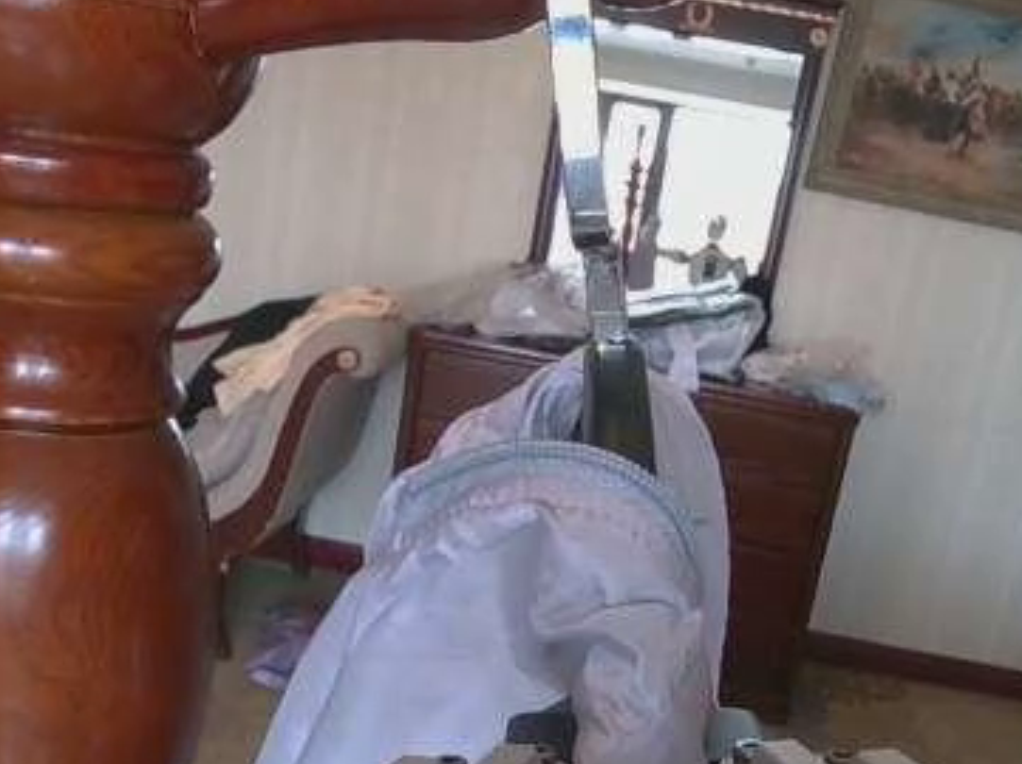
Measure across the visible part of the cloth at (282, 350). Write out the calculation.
Actual span ≈ 49.0 cm
Opposite edges: (215, 390), (383, 292)
Span in the image = √((383 - 215)² + (390 - 292)²) = 194 px
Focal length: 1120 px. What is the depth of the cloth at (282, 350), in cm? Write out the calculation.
Depth = focal length · actual span / span in the image = 1120 · 49.0 / 194 = 282.9 cm
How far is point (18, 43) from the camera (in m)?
0.233
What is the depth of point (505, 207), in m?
3.277
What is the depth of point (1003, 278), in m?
3.221
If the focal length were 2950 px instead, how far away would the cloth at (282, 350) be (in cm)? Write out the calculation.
Depth = focal length · actual span / span in the image = 2950 · 49.0 / 194 = 745.1 cm
